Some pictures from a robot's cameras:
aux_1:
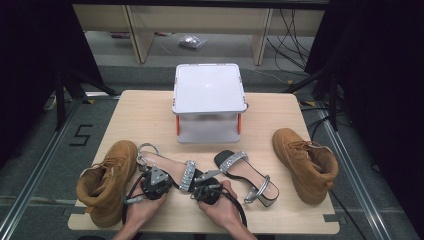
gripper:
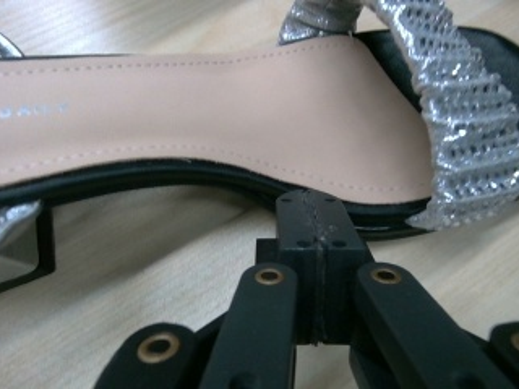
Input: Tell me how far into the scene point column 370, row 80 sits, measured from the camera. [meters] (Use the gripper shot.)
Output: 0.138
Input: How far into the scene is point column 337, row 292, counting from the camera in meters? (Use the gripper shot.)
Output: 0.077
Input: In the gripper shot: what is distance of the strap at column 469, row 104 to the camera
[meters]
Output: 0.078
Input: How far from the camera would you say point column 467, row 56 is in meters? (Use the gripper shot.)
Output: 0.080
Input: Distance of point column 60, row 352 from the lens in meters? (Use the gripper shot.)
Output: 0.106
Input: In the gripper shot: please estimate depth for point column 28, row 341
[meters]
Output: 0.108
